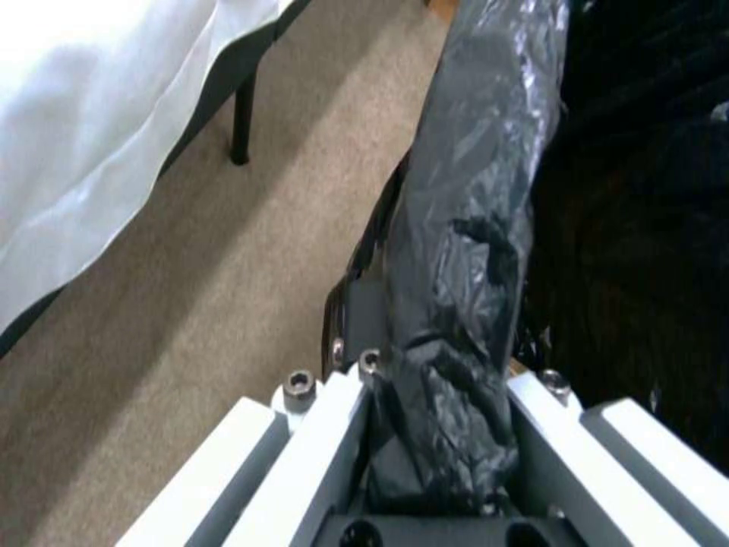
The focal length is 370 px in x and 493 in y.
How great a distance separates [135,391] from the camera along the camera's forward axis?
0.44 meters

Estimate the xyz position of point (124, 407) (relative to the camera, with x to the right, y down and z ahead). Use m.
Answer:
(-0.276, 0.118, 0.427)

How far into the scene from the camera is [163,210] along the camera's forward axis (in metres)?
0.52

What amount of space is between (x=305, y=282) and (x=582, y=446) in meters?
0.51

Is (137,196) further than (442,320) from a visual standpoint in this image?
Yes

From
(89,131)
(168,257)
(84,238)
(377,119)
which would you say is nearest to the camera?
(89,131)

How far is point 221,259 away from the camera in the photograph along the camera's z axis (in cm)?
52.3

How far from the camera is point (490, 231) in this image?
0.07 meters

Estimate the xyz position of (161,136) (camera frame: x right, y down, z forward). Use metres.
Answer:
(-0.096, -0.048, 0.176)

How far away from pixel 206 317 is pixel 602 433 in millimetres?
489

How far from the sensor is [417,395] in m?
0.07

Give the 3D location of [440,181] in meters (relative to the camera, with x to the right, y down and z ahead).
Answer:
(0.016, -0.014, 0.079)

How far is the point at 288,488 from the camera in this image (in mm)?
63

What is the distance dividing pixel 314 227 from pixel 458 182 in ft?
1.74

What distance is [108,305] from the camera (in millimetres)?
454

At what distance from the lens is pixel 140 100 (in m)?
0.14

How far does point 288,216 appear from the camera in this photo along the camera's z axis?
58.5 cm

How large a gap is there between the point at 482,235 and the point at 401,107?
729 mm

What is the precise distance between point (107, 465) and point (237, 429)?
0.44 meters

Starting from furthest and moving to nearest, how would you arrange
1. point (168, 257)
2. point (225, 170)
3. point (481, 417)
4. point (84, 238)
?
point (225, 170) → point (168, 257) → point (84, 238) → point (481, 417)

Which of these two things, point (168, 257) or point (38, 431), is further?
point (168, 257)

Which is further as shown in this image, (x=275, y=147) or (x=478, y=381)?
(x=275, y=147)
